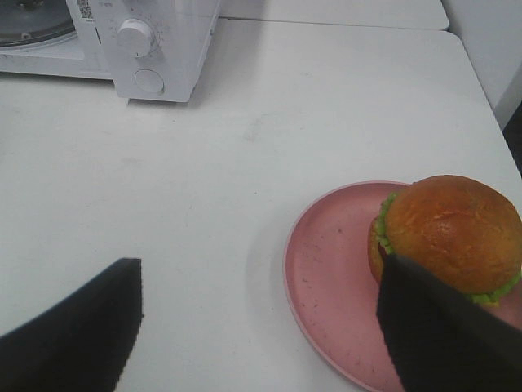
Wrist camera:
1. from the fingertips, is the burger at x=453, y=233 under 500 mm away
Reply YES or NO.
YES
